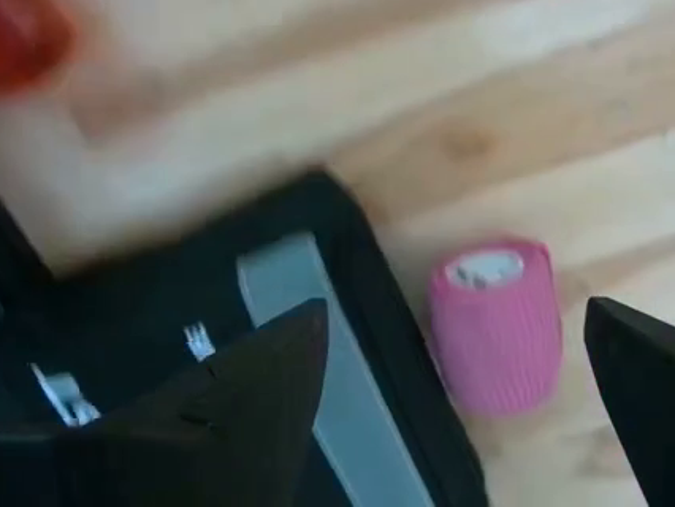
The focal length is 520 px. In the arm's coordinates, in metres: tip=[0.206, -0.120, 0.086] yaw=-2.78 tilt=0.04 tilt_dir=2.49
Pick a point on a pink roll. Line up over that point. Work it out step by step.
Pink roll: pixel (499, 327)
Where the gripper would land: (433, 177)
Gap right in the image ≈ 0.021 m
Gap up in the image ≈ -0.040 m
Image right, in the arm's axes = (cos(yaw), sin(yaw)) = (cos(-2.78), sin(-2.78)) = (-0.935, -0.354)
Image up, in the arm's axes = (-sin(yaw), cos(yaw)) = (0.354, -0.935)
Move = gap right · image right + gap up · image up = 0.021 · (-0.935, -0.354) + (-0.040) · (0.354, -0.935) = (-0.034, 0.030) m
Target = tip + move = (0.206, -0.120) + (-0.034, 0.030) = (0.172, -0.090) m
Length of the move = √((-0.034)² + 0.030²) = 0.045 m
Already lined up (within 0.02 m)? 0.045 ≥ 0.02, so no
